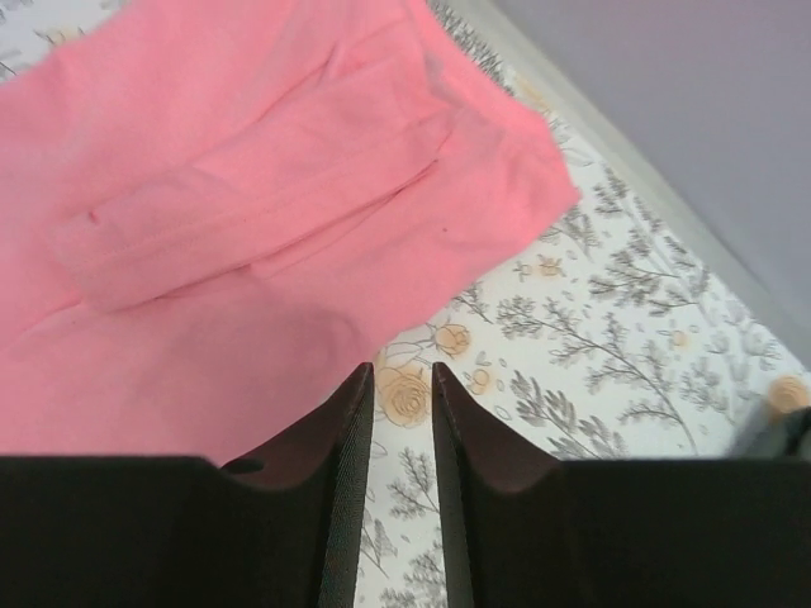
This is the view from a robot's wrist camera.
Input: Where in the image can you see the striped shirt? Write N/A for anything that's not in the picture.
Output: N/A
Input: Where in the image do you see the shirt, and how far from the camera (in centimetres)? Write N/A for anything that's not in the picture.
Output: (254, 191), 23 cm
